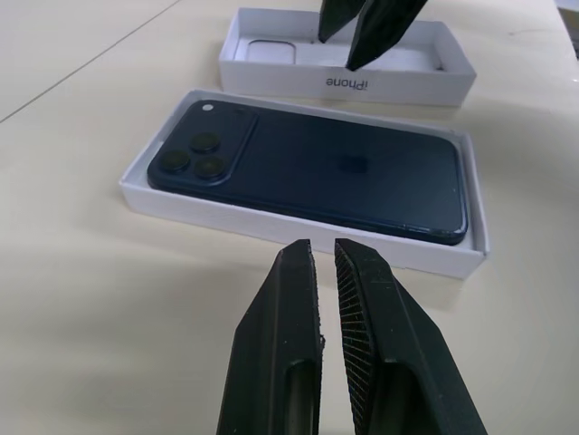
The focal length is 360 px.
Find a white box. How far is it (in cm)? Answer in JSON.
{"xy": [457, 260], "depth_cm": 16.2}
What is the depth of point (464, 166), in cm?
20.7
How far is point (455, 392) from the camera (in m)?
0.056
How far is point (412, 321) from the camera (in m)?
0.065
